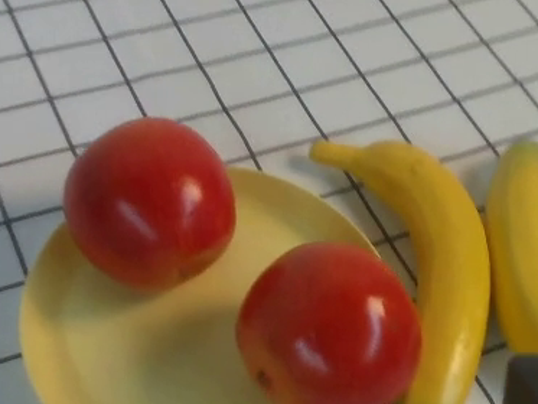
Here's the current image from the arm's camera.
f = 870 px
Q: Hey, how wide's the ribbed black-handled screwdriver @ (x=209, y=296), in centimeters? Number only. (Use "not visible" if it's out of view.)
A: not visible
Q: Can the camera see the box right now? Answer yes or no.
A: No.
Q: Does the apple @ (x=149, y=199) have a width larger than 20 centimeters? Answer yes or no. (Use "not visible" if it's out of view.)
A: No.
